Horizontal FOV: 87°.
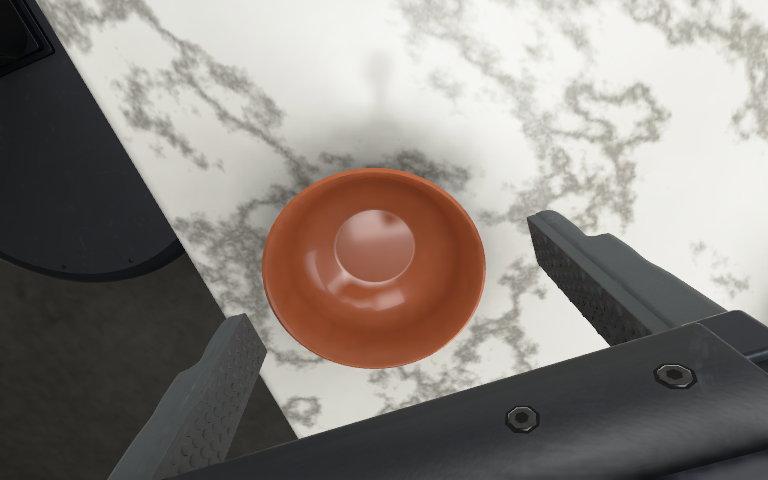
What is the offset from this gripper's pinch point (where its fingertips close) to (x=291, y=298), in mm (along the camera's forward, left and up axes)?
(35, 45, -9)

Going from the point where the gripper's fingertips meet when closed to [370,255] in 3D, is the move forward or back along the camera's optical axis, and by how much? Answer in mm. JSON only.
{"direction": "forward", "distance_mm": 54}

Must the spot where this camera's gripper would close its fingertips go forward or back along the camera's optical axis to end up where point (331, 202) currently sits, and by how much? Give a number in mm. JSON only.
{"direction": "forward", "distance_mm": 37}

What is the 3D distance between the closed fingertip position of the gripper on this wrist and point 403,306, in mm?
60

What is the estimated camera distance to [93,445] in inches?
50.78

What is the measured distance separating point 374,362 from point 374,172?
91 mm

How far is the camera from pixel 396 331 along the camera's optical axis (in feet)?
0.674

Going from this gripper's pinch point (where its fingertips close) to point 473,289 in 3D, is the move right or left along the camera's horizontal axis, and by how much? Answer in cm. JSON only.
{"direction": "right", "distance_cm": 3.8}

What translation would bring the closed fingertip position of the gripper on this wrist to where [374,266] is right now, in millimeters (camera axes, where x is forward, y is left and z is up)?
(56, 7, 5)

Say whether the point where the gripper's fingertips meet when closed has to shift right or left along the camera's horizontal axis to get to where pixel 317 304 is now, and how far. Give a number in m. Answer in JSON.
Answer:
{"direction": "left", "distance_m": 0.035}

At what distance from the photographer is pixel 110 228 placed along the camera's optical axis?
75.1 centimetres

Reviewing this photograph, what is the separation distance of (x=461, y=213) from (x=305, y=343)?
92 millimetres

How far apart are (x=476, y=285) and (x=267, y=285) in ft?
0.297

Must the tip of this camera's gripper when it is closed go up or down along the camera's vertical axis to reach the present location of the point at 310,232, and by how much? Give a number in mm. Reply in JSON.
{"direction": "up", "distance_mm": 22}

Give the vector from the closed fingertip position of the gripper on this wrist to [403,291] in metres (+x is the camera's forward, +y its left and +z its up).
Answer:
(0.058, -0.008, -0.009)

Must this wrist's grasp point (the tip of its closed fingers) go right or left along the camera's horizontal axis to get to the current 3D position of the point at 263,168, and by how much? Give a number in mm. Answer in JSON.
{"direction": "left", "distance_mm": 61}

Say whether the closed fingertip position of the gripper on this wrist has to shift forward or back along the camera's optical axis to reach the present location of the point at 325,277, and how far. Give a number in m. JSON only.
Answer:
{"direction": "forward", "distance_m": 0.053}

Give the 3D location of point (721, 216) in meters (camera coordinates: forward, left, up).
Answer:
(0.211, -0.176, 0.012)

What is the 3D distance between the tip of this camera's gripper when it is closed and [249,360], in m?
0.058

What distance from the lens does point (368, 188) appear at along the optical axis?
0.190 meters
